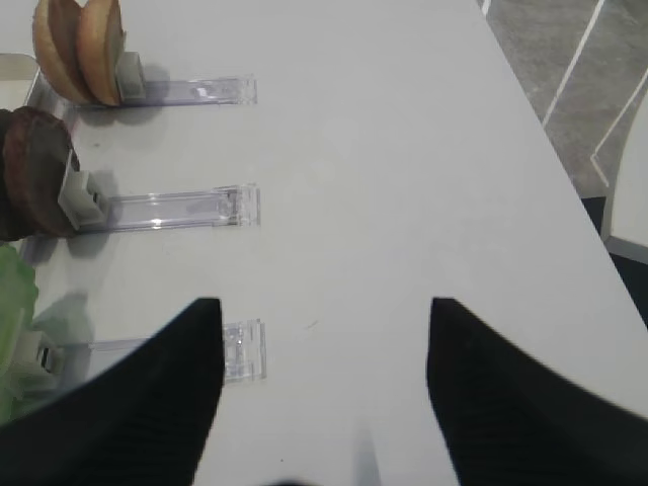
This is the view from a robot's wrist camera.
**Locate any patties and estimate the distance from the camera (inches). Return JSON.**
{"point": [35, 182], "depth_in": 12.8}

